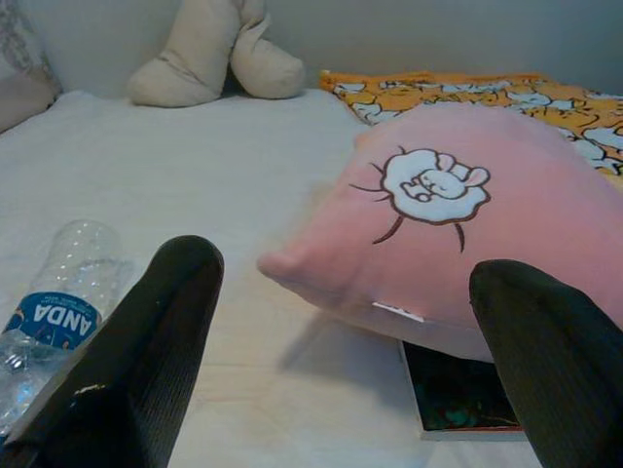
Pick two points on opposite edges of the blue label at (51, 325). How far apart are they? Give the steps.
Actual span ≈ 3.9 cm
Edges: (46, 343), (62, 294)
Span in pixels = √((62 - 46)² + (343 - 294)²) = 52 px
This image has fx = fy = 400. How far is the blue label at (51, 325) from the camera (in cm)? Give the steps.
Distance from the camera = focal length · actual span / span in pixels = 400 · 3.9 / 52 = 30.0 cm
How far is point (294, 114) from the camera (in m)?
0.95
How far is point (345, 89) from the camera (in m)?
1.13
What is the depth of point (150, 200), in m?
0.56
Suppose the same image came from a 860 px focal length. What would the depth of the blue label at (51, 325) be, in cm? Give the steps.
Distance from the camera = focal length · actual span / span in pixels = 860 · 3.9 / 52 = 64.5 cm
